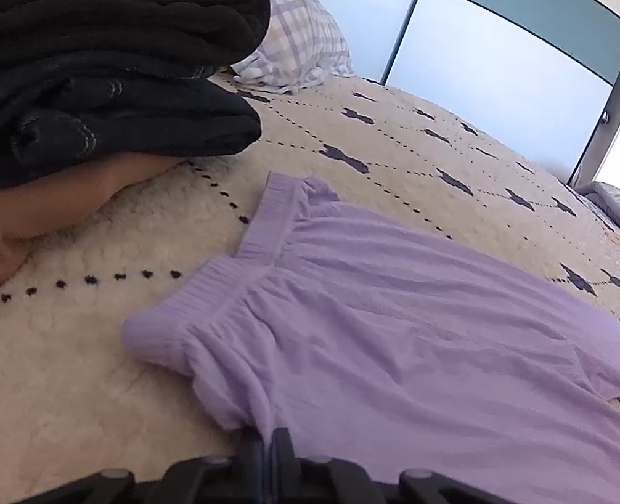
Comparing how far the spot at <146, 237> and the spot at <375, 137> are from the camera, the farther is the spot at <375, 137>.
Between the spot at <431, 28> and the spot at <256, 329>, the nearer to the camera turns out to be the spot at <256, 329>.
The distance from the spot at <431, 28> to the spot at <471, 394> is 170.1 centimeters.
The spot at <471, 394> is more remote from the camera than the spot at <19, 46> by 7.8 centimeters.
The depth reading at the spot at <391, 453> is 15.8 centimeters.
